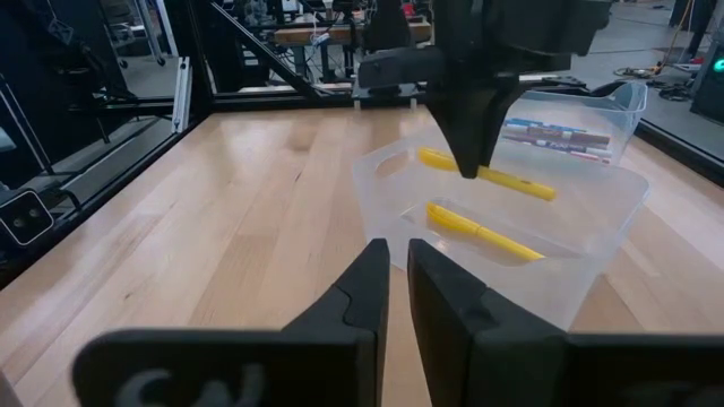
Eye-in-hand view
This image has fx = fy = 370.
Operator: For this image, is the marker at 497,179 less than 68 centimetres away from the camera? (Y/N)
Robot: Y
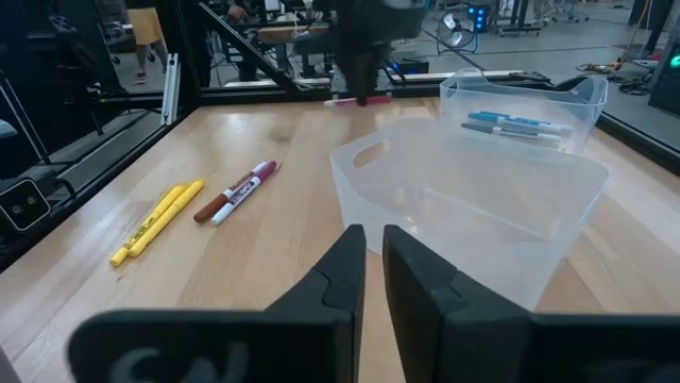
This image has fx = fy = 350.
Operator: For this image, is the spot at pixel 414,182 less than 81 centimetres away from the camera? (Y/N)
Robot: Y
